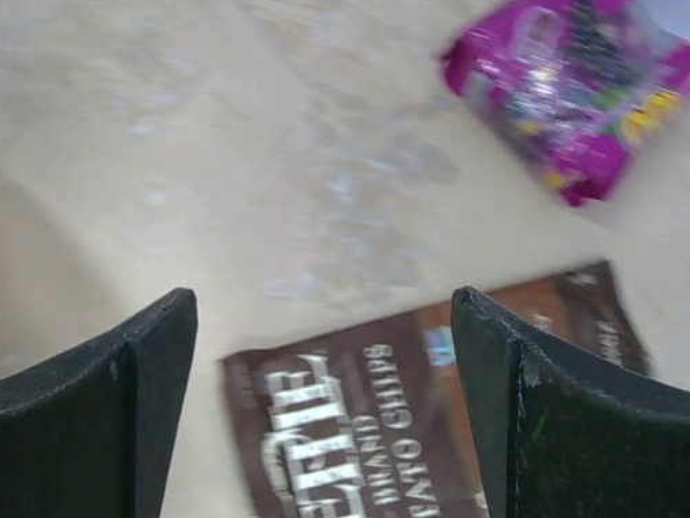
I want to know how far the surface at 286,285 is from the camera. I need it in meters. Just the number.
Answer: 0.388
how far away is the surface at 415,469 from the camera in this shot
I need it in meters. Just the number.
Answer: 0.342
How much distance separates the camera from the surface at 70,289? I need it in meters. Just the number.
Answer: 0.382
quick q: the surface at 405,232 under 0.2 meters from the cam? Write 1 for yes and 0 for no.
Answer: 0
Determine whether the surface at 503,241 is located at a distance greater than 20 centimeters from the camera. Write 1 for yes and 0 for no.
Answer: 1
